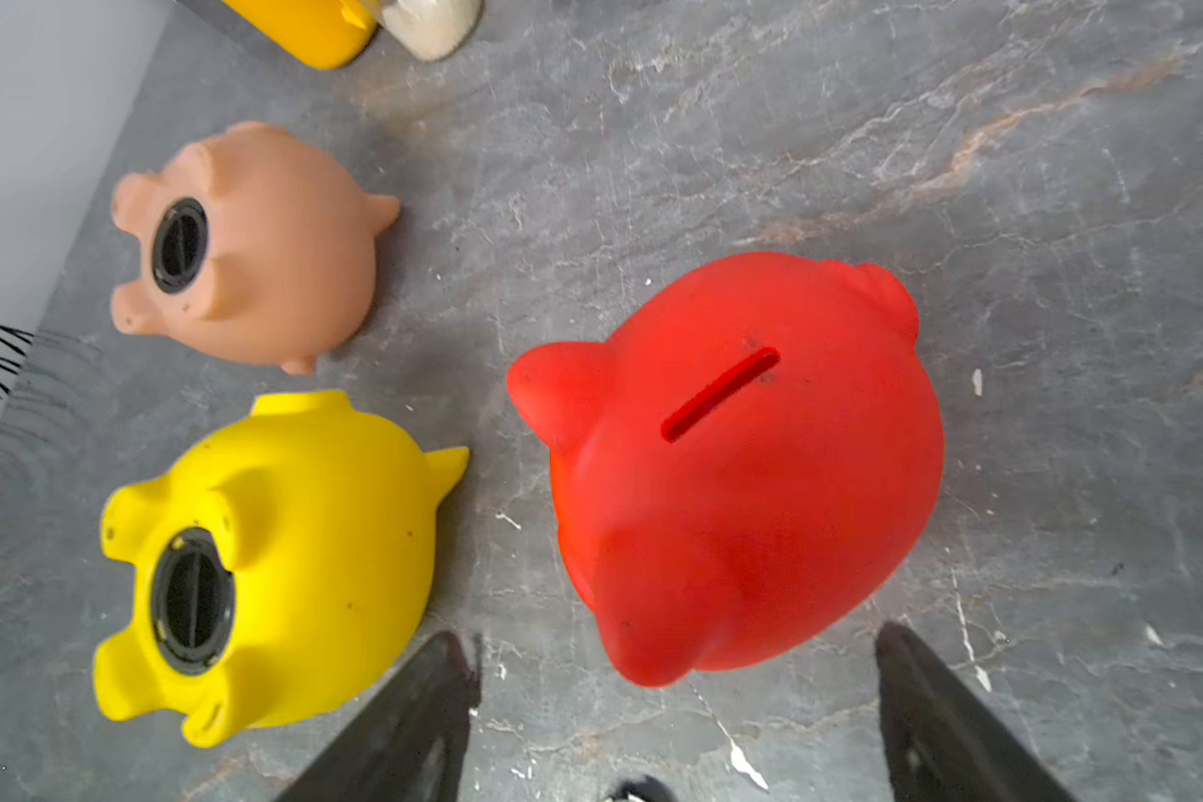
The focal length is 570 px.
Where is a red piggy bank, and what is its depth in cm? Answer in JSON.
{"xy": [740, 434], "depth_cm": 12.9}
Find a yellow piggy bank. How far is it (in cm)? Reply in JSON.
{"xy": [275, 540], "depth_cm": 19.4}
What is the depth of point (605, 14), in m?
0.34
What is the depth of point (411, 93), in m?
0.39
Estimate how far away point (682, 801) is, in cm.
20.4
